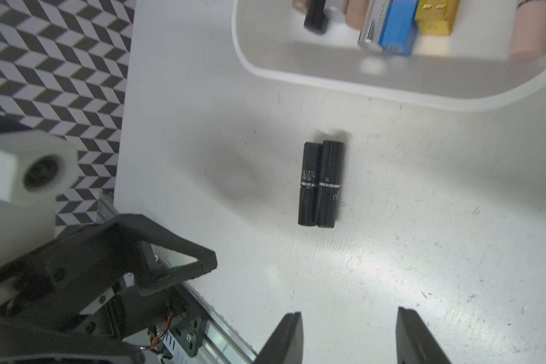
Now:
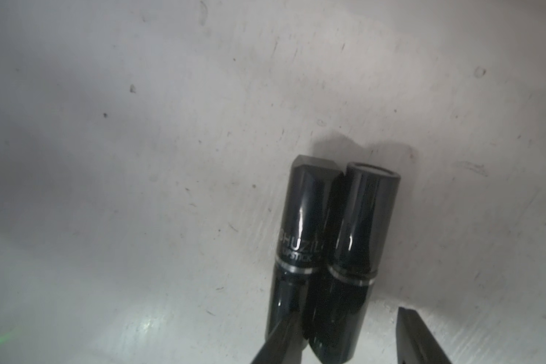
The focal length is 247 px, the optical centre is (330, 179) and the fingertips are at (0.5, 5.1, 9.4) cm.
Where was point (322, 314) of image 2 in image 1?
[318, 203]
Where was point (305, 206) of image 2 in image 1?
[309, 158]
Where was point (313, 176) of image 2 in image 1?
[310, 146]
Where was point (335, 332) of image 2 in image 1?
[325, 209]
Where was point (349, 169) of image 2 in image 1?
[324, 141]
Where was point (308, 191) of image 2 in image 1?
[310, 152]
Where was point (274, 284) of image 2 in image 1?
[300, 192]
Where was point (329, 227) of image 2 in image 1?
[318, 166]
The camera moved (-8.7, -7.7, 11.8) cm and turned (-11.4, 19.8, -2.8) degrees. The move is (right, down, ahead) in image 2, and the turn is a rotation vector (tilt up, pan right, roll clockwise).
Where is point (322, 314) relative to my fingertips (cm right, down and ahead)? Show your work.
Match in image 1: (318, 203)
Lens distortion: small
Without the rotation = (318, 203) rotated by (11.4, -19.8, 2.8) degrees = (227, 150)
Shift in y = 150 - 314 = -164 px
Pixels from centre = 150 - 179 = -29 px
Depth = (focal length × move down - pixels from centre × move ahead) / shift = (247 × (-7.7) - (-29) × 11.8) / (-164) = (-1901.9 - (-342.2)) / (-164) = -1559.7 / (-164) = 9.5 cm
Right of the camera ≈ -0.4 cm
Down from the camera ≈ 4.9 cm
From the fingertips = (right, down, depth) - fingertips = (-0.4, 4.9, 9.5) - (0.5, 5.1, 9.4) = (-0.9, -0.2, 0.1) cm
Would closing now pinch that exact spot? yes
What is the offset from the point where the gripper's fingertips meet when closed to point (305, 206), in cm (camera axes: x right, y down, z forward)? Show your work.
Match in image 1: (309, 158)
Lens distortion: small
Without the rotation = (309, 158) rotated by (11.4, -19.8, 2.8) degrees = (216, 98)
Shift in y = 98 - 206 = -108 px
Pixels from centre = 98 - 179 = -81 px
Depth = (focal length × move down - pixels from centre × move ahead) / shift = (247 × (-7.7) - (-81) × 11.8) / (-108) = (-1901.9 - (-955.8)) / (-108) = -946.1 / (-108) = 8.8 cm
Right of the camera = (x - centre x) × depth / focal length = (305 - 330) × 8.8 / 247 = -0.9 cm
Down from the camera = (y - centre y) × depth / focal length = (206 - 179) × 8.8 / 247 = 1.0 cm
From the fingertips = (right, down, depth) - fingertips = (-0.9, 1.0, 8.8) - (0.5, 5.1, 9.4) = (-1.4, -4.1, -0.6) cm
Would closing now pinch that exact spot? no
